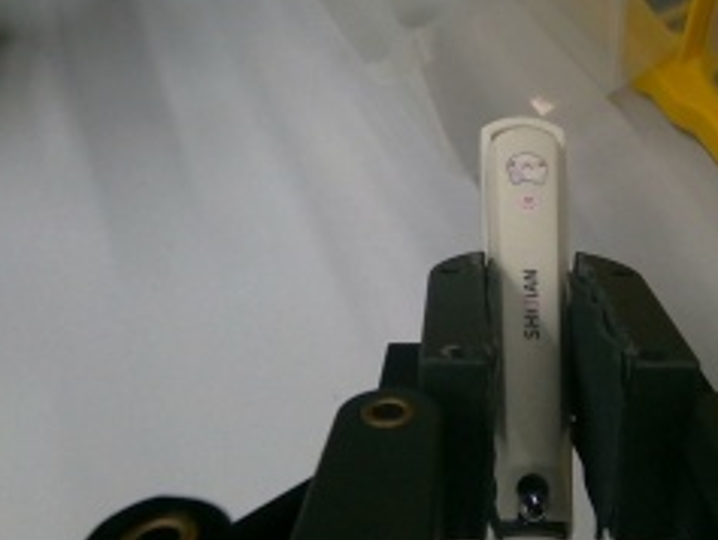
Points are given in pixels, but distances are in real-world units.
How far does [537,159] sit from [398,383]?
0.119 ft

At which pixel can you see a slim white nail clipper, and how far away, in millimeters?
[525, 259], 87 millimeters

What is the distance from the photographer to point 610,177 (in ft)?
0.813

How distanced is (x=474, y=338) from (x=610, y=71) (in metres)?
0.185

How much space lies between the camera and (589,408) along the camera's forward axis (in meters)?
0.079

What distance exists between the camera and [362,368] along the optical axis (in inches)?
9.61

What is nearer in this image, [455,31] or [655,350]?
[655,350]

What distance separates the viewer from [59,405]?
10.64 inches

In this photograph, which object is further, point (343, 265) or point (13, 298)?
point (13, 298)

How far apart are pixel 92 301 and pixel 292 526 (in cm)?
24.0

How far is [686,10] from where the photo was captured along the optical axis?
21.1 centimetres

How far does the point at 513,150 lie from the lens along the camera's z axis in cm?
9.1

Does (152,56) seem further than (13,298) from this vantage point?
Yes

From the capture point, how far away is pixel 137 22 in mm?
344

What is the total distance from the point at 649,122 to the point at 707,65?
33 mm

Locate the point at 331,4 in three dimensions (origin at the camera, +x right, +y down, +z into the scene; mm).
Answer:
(-7, -75, 187)

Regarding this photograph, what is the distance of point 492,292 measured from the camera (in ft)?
0.292

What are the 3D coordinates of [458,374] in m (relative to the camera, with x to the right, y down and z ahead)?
(0.011, 0.011, 0.070)
